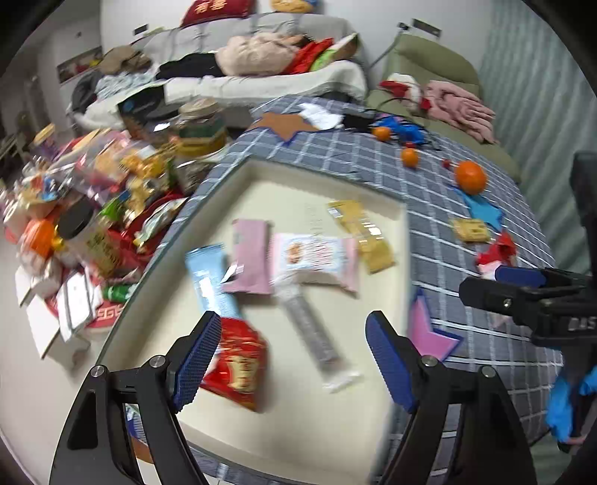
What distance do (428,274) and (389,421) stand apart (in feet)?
0.55

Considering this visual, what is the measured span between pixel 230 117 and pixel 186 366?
1437 mm

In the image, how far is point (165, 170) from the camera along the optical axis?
18.25 inches

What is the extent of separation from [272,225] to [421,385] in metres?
0.21

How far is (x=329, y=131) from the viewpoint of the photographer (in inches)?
16.06

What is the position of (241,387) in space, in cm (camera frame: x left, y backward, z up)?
(3.2, -12.5, -8.4)

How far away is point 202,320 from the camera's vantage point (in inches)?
3.89

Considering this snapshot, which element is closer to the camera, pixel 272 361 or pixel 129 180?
pixel 272 361

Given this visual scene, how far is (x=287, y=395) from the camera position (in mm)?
146

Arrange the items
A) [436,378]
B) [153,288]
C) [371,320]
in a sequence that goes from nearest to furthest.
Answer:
[436,378] < [371,320] < [153,288]

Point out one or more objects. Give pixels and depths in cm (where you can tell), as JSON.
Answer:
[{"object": "crinkly yellow packet", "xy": [363, 234], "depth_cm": 22.8}, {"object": "shallow cream tray", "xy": [395, 208], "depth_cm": 25.6}, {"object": "glossy red foil packet", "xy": [238, 367], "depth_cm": 13.1}, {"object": "long clear-wrapped stick", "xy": [313, 331]}, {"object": "pink sachet", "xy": [250, 257], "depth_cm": 19.3}, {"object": "pale blue wrapper", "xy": [207, 276], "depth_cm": 18.1}]

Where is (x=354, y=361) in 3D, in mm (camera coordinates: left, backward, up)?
(-49, -165, -85)

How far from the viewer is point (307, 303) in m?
0.18

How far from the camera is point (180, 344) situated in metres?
0.08

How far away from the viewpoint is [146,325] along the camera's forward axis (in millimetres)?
159

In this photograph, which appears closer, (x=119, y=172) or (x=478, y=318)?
(x=478, y=318)

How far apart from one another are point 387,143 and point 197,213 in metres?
0.40

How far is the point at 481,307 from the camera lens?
0.10 meters
